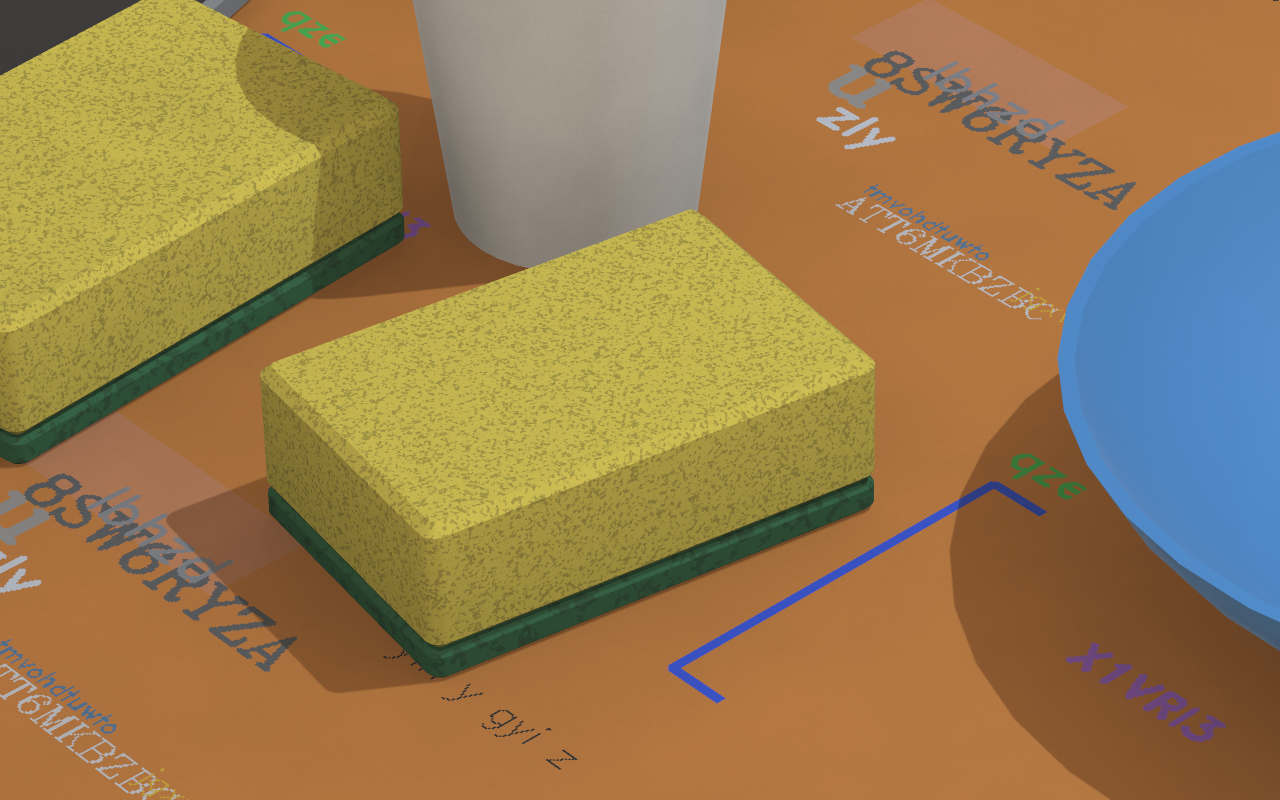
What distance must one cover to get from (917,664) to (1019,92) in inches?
7.33

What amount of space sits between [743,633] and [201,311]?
0.131 m

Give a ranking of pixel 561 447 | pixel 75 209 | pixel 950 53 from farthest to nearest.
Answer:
pixel 950 53 > pixel 75 209 > pixel 561 447

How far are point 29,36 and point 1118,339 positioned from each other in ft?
0.835

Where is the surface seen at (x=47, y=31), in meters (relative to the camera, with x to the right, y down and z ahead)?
(-0.119, -0.074, 1.152)

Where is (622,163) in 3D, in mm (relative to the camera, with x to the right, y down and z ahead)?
(-3, -45, 1077)

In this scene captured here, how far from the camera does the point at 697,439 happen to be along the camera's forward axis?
39.23 inches

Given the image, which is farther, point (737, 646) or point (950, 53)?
point (950, 53)

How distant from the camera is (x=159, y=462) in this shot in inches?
41.17

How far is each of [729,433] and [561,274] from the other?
54mm

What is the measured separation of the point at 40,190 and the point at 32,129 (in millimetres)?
21

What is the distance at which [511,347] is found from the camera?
101.6cm

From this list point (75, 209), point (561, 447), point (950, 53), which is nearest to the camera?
point (561, 447)

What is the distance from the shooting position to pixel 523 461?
988 mm

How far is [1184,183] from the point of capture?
1.043 m

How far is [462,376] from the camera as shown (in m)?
1.009

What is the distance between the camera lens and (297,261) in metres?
1.080

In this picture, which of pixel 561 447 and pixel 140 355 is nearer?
pixel 561 447

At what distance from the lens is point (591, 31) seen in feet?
3.458

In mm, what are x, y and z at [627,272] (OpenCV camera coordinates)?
(-2, -23, 1035)

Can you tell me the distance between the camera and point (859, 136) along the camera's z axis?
1.131m
